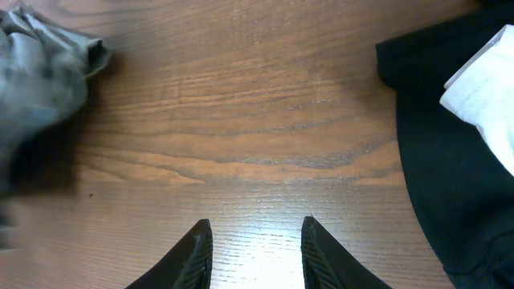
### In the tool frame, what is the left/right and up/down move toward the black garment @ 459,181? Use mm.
The in-plane displacement from the gripper axis to the black garment @ 459,181 amounts to 143 mm right and 28 mm down.

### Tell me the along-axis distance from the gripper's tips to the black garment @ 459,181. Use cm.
About 8.3 cm.

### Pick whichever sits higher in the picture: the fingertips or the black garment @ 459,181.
The black garment @ 459,181 is higher in the picture.

